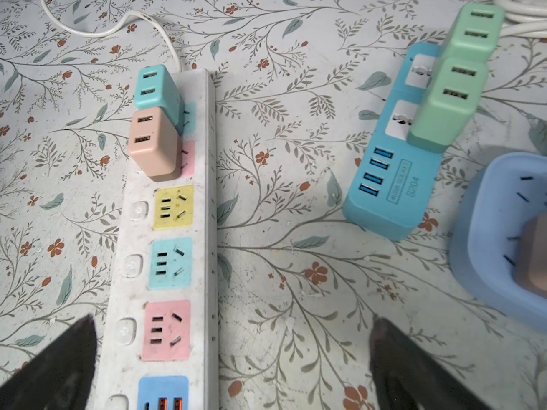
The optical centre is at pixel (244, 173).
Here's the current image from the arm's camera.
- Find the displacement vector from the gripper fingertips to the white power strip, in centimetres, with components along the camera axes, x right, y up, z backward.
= [-6.6, -8.9, -8.4]
